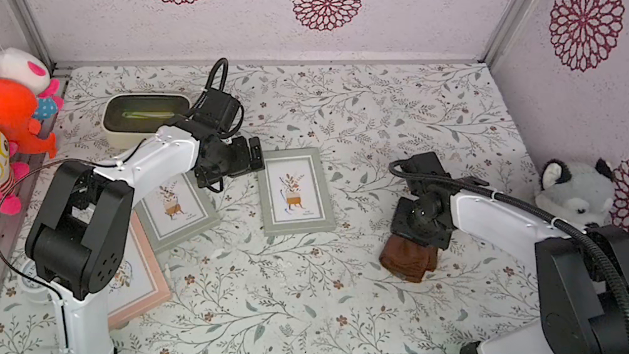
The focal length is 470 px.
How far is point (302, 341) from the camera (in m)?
0.810
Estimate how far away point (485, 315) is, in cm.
83.9
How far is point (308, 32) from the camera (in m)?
1.220
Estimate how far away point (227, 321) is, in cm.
83.4
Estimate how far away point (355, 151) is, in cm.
106.5
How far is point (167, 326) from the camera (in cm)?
82.8
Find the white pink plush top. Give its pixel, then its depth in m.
(22, 66), 0.961 m
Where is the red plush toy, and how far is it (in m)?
(0, 103), 0.897 m
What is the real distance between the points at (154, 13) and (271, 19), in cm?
29.5
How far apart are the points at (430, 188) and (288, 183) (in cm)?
35.4
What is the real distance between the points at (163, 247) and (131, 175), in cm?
39.5
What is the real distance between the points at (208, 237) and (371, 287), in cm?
32.6
